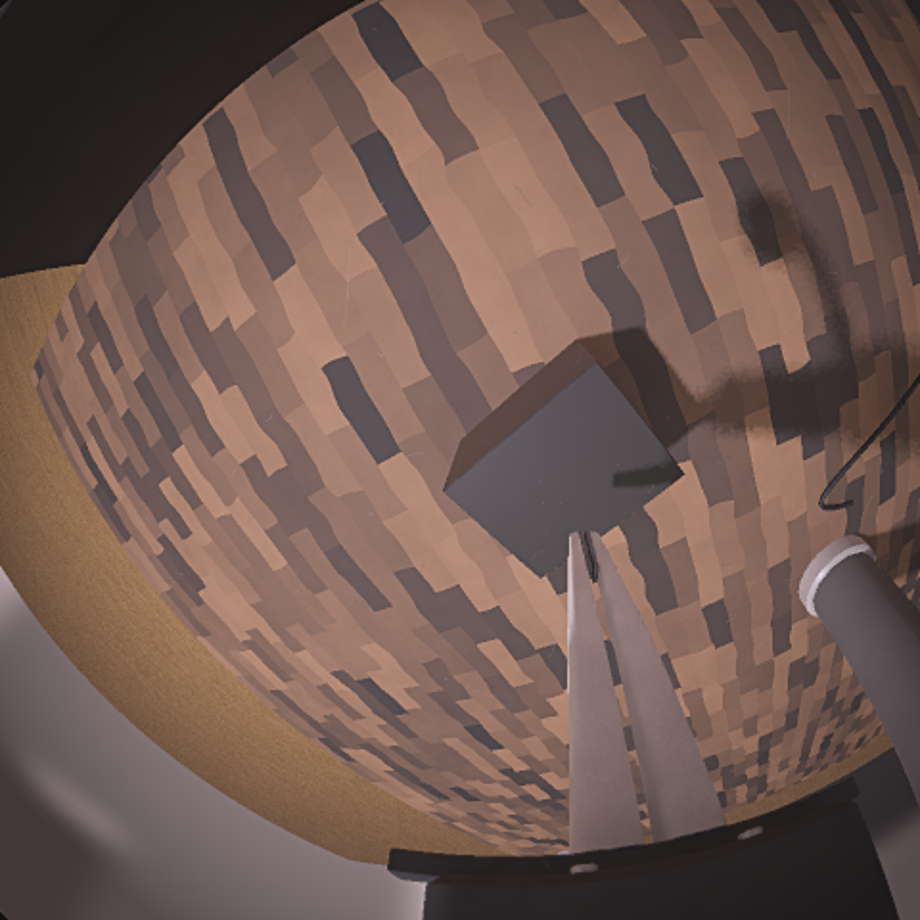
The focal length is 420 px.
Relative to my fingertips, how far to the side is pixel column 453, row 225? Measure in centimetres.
Left 6.4 cm
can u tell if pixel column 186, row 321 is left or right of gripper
Left
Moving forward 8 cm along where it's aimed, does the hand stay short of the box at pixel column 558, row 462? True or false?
False
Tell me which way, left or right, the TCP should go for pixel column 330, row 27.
Left
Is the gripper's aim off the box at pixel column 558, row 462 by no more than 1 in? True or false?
True
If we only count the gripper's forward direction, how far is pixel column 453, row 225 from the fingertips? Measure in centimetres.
12.1 cm
